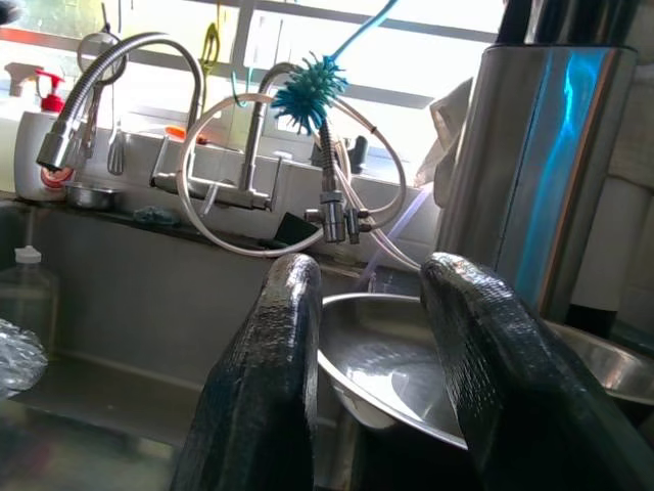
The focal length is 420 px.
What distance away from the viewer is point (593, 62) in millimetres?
305

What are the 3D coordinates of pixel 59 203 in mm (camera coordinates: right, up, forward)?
(-417, 52, 634)

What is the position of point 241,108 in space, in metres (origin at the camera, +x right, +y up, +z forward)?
(-0.129, 0.193, 0.618)

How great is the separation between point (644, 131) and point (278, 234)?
1.506 ft

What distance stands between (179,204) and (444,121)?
402mm

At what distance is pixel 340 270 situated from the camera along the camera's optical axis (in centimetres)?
56.3

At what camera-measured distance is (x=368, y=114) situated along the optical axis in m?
0.63

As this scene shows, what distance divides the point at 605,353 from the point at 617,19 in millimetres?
265

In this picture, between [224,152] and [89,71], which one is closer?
[89,71]

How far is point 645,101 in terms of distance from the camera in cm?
42.4

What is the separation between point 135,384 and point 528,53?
2.049 feet

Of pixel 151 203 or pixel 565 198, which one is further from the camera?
pixel 151 203

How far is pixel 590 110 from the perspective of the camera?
0.31 meters

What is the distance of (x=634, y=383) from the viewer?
0.21 metres

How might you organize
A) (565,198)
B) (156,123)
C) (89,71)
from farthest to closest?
(156,123) > (89,71) > (565,198)

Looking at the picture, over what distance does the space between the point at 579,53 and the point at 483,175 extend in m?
0.11

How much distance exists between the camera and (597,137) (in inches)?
12.18

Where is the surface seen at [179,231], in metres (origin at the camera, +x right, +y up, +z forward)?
(-0.214, 0.008, 0.591)

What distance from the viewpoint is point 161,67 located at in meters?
0.66

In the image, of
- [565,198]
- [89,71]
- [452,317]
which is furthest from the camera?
[89,71]

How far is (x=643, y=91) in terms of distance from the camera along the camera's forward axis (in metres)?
0.42

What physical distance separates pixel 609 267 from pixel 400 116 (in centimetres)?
34.4

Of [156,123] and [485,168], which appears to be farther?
[156,123]
